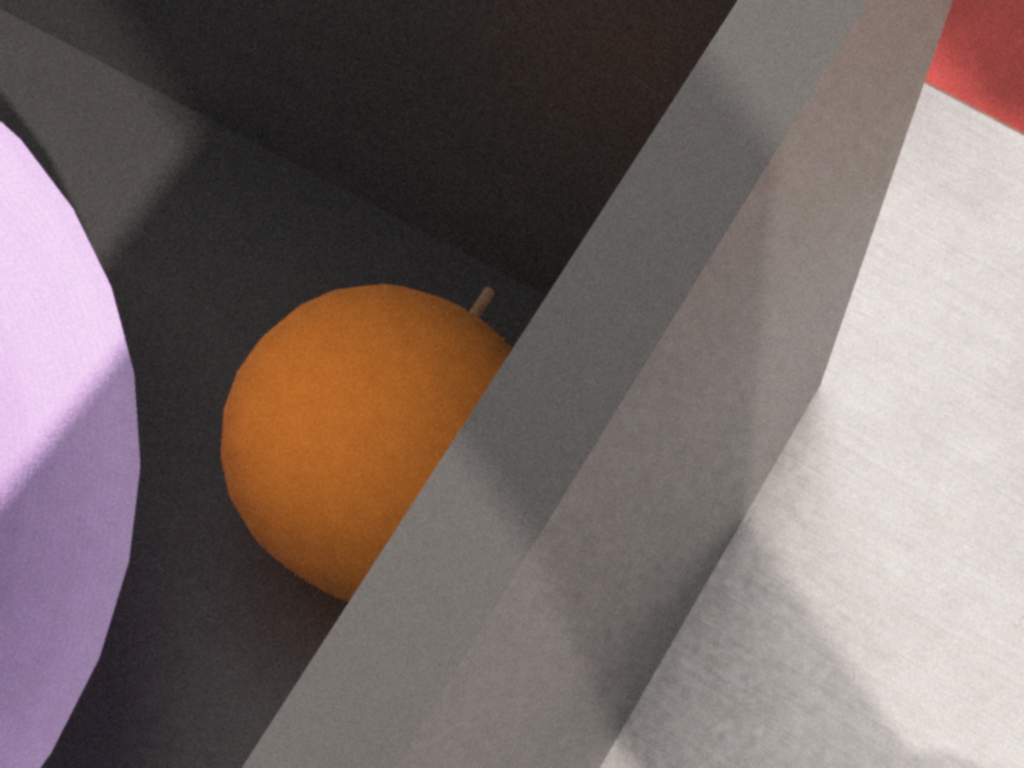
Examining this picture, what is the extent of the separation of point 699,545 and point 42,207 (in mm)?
144

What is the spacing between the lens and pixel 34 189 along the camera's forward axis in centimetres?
41.0

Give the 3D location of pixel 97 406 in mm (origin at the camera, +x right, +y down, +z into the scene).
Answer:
(-78, 4, 395)

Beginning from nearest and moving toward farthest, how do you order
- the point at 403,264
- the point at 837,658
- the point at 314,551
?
the point at 314,551
the point at 837,658
the point at 403,264

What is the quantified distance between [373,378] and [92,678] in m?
0.099

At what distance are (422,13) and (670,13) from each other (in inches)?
2.50

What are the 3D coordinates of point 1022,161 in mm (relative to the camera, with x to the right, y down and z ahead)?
(121, -53, 494)

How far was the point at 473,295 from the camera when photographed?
47.6 cm

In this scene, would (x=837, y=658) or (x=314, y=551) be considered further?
(x=837, y=658)

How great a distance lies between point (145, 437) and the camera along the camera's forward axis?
46.2cm

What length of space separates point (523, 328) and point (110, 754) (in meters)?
0.130

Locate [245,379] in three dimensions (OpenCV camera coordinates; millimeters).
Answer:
(-52, -1, 411)

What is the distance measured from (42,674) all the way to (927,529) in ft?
0.637

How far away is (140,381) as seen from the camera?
0.467m

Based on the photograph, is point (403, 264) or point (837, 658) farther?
point (403, 264)

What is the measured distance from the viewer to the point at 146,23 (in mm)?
469

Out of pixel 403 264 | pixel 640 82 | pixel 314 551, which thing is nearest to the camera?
pixel 640 82

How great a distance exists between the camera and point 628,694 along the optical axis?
0.412 metres

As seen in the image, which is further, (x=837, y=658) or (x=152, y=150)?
(x=152, y=150)

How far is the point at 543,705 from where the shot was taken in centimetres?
29.7

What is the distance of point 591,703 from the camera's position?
356 millimetres

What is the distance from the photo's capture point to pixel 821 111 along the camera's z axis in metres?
0.260

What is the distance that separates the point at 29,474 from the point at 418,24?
11.3 centimetres
